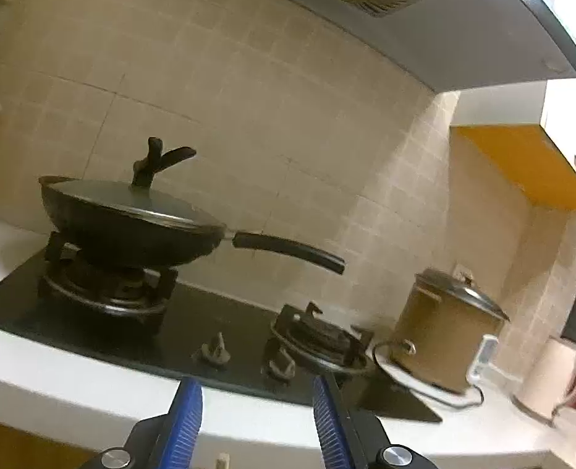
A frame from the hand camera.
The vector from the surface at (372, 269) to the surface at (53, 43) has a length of 101.2 cm.
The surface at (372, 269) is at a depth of 104.9 cm.
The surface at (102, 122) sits 75.4 cm from the camera.
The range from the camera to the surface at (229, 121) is 85.5 cm.
